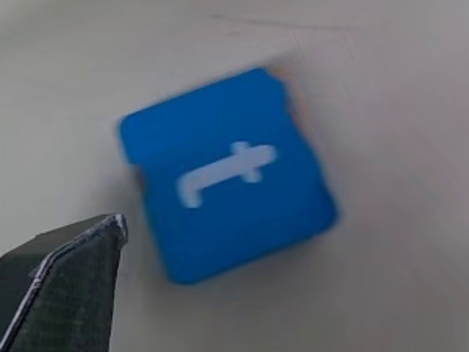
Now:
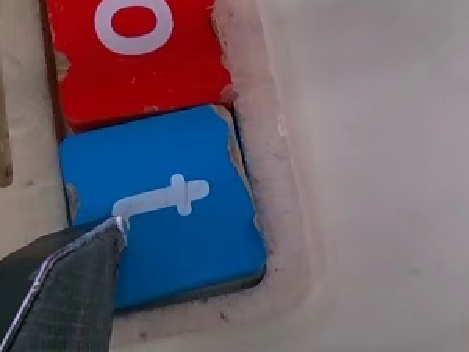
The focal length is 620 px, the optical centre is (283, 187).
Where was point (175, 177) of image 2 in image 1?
moved
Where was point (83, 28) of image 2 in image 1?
out of view
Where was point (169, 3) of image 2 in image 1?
out of view
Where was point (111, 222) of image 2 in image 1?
on the gripper
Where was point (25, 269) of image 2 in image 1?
on the gripper
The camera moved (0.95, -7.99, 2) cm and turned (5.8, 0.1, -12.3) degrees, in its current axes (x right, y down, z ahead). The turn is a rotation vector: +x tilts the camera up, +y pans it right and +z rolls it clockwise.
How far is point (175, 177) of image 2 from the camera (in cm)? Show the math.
Same point in image 1: it moved, so can't triangulate
Estimated depth ≈ 10.5 cm
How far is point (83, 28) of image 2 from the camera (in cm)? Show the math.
Same point in image 1: out of view, so can't triangulate
Estimated depth ≈ 11.1 cm
